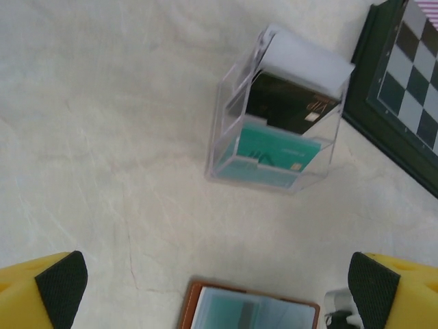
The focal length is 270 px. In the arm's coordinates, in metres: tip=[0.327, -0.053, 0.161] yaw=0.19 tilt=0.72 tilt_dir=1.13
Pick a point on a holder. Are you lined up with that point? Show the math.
Holder: pixel (250, 312)
Where the gripper would land if it went straight down: (136, 226)
Error right in the picture ≈ 0.102 m
Error up in the picture ≈ -0.085 m
Picture right, in the arm's axes = (cos(yaw), sin(yaw)) = (cos(0.19), sin(0.19)) = (0.982, 0.189)
Picture up, in the arm's axes = (-sin(yaw), cos(yaw)) = (-0.189, 0.982)
Move = error right * picture right + error up * picture up = 0.102 * (0.982, 0.189) + (-0.085) * (-0.189, 0.982) = (0.116, -0.064) m
Target = tip + move = (0.327, -0.053) + (0.116, -0.064) = (0.443, -0.117) m
Length of the move = sqrt(0.116^2 + (-0.064)^2) = 0.132 m
Lined up (within 0.02 m)? 0.132 >= 0.02, so no
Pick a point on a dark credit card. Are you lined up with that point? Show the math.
Dark credit card: pixel (287, 103)
Where the gripper would land if it went straight down: (136, 226)
Error right in the picture ≈ 0.113 m
Error up in the picture ≈ 0.101 m
Picture right, in the arm's axes = (cos(yaw), sin(yaw)) = (cos(0.19), sin(0.19)) = (0.982, 0.189)
Picture up, in the arm's axes = (-sin(yaw), cos(yaw)) = (-0.189, 0.982)
Move = error right * picture right + error up * picture up = 0.113 * (0.982, 0.189) + 0.101 * (-0.189, 0.982) = (0.092, 0.121) m
Target = tip + move = (0.327, -0.053) + (0.092, 0.121) = (0.419, 0.068) m
Length of the move = sqrt(0.092^2 + 0.121^2) = 0.152 m
Lined up (within 0.02 m)? 0.152 >= 0.02, so no
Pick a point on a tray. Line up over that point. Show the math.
Tray: pixel (226, 131)
Where the gripper would land if it went straight down: (136, 226)
Error right in the picture ≈ 0.067 m
Error up in the picture ≈ 0.078 m
Picture right, in the arm's axes = (cos(yaw), sin(yaw)) = (cos(0.19), sin(0.19)) = (0.982, 0.189)
Picture up, in the arm's axes = (-sin(yaw), cos(yaw)) = (-0.189, 0.982)
Move = error right * picture right + error up * picture up = 0.067 * (0.982, 0.189) + 0.078 * (-0.189, 0.982) = (0.051, 0.089) m
Target = tip + move = (0.327, -0.053) + (0.051, 0.089) = (0.378, 0.036) m
Length of the move = sqrt(0.051^2 + 0.089^2) = 0.103 m
Lined up before moving (within 0.02 m)? 0.103 >= 0.02, so no
